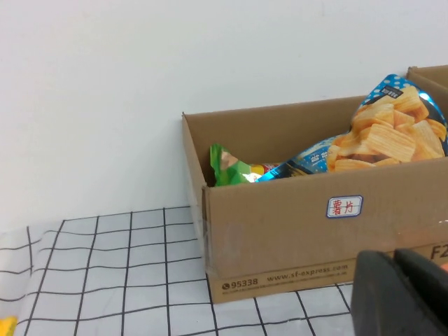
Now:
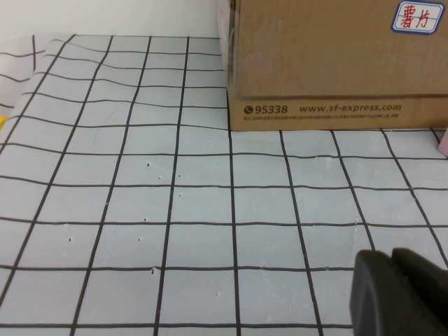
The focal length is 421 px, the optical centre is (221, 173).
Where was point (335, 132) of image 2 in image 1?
[300, 293]
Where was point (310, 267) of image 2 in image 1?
out of view
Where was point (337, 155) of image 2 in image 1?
[305, 317]
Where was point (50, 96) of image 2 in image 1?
[52, 293]
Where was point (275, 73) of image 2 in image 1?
[243, 258]
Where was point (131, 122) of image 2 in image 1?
[126, 309]
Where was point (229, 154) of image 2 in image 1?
[215, 330]
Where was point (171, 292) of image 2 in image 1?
out of view
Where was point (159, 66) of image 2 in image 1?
[143, 243]
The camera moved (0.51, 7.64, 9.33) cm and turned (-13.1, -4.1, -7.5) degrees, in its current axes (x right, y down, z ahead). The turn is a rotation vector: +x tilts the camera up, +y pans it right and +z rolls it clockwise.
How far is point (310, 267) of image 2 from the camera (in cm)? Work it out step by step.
Match in image 1: out of view, so can't triangulate
Depth ~ 28.9 cm
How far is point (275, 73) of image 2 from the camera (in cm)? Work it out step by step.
Match in image 1: (243, 258)
Lens distortion: small
With the camera's turn undone = (243, 258) rotated by (13.1, 4.1, 7.5) degrees = (268, 165)
Shift in y = 165 - 73 = 92 px
Pixels from centre = 165 - 173 = -8 px
Depth = (focal length * move down - pixels from centre * move ahead) / shift = (421 * 7.64 - (-8) * 9.33) / 92 = (3216.44 - (-74.64)) / 92 = 3291.08 / 92 = 35.8 cm
